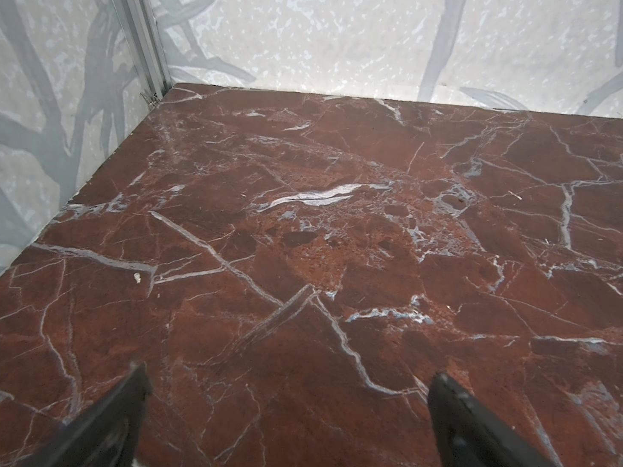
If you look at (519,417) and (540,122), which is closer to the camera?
(519,417)

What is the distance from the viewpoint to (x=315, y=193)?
0.26 metres

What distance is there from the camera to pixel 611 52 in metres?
0.36

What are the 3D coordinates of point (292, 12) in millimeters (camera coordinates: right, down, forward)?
(-25, -261, 354)

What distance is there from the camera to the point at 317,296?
200 millimetres

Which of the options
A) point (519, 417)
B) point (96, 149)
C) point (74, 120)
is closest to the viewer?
point (519, 417)

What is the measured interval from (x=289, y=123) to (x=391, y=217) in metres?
0.17

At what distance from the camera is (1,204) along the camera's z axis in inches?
9.28

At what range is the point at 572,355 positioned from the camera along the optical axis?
0.19 metres

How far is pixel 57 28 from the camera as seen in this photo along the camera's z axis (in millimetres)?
265

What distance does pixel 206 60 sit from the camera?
40.1 cm

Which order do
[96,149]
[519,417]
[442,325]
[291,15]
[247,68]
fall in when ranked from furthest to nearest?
[247,68] → [291,15] → [96,149] → [442,325] → [519,417]

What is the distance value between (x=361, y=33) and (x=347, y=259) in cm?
29.7

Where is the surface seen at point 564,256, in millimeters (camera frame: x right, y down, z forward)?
(191, 16, 237)

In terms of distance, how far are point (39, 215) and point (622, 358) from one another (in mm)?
479

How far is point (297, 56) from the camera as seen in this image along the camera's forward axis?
39.1 centimetres

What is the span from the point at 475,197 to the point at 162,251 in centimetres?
27.2

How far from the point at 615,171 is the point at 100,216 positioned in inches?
19.13

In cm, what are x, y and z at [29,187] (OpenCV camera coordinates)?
(-27.8, -4.2, 25.8)

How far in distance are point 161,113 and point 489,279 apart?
1.224 feet

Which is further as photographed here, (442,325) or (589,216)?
(589,216)

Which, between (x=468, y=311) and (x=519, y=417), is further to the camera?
(x=468, y=311)

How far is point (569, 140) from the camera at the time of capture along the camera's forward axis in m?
0.34
